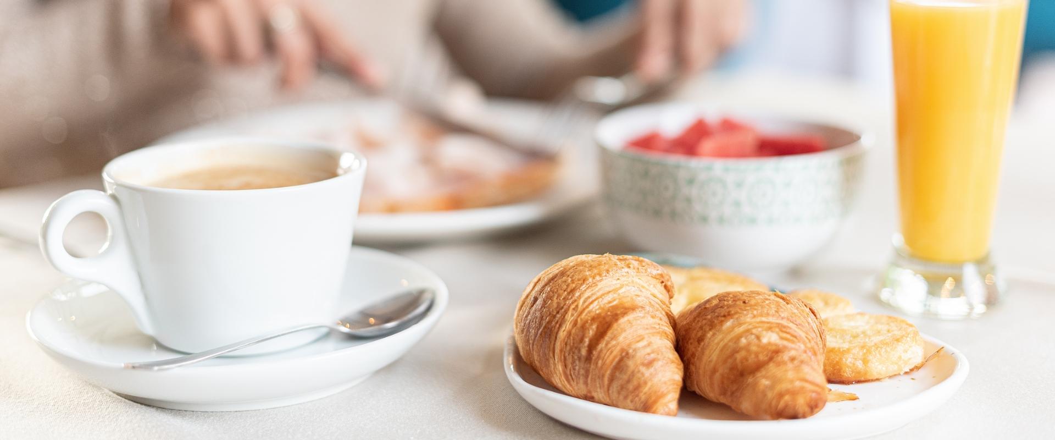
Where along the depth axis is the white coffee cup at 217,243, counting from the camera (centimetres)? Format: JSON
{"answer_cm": 46.3}
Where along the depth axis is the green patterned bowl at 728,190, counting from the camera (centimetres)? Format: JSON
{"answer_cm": 58.9}
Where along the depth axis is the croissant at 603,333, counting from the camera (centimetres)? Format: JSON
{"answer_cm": 43.6}
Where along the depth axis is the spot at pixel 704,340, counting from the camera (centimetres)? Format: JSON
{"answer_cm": 43.9}
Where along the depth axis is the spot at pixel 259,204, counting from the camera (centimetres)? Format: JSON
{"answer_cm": 46.1}
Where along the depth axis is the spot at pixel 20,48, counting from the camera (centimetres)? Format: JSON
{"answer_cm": 87.2}
